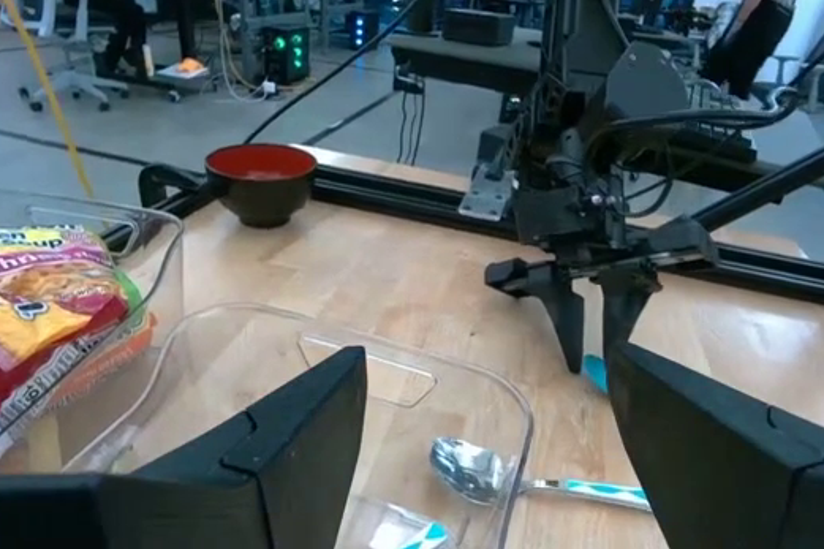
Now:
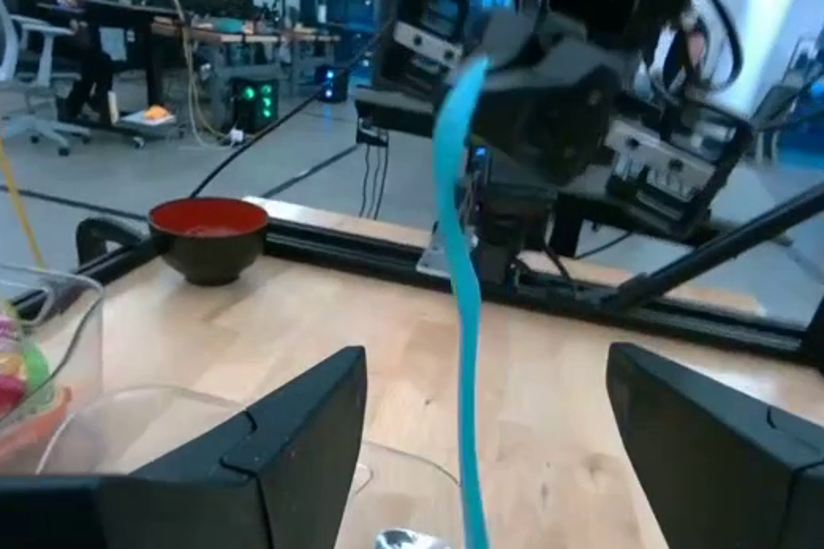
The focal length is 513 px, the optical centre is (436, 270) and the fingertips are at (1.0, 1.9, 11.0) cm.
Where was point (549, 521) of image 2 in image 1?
[587, 439]
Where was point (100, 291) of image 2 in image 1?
[179, 225]
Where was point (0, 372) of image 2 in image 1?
[106, 292]
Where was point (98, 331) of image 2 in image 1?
[180, 261]
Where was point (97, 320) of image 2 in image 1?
[179, 251]
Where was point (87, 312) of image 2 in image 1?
[171, 243]
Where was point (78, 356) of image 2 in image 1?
[164, 284]
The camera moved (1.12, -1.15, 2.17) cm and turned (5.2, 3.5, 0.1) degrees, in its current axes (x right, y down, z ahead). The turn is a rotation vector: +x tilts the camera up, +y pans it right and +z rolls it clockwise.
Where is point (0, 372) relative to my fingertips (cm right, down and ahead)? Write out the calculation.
Same point in image 1: (106, 292)
Lens distortion: small
With the camera's turn undone = (106, 292) rotated by (-5.2, -3.5, -0.1) degrees = (57, 342)
Disparity in x = 57 − 0 = 57 px
Pixels from centre = 57 − 436 = -379 px
Depth = (focal length × move right − pixels from centre × move ahead) ÷ disparity = (513 × 1.12 − (-379) × 2.17) ÷ 57 = (574.56 − (-822.43)) ÷ 57 = 1396.99 ÷ 57 = 24.5 cm
Right of the camera ≈ -21.1 cm
Down from the camera ≈ 5.0 cm
From the fingertips = (right, down, depth) − fingertips = (-21.1, 5.0, 24.5) − (1.0, 1.9, 11.0) = (-22.1, 3.1, 13.5) cm
Between the fingers? no
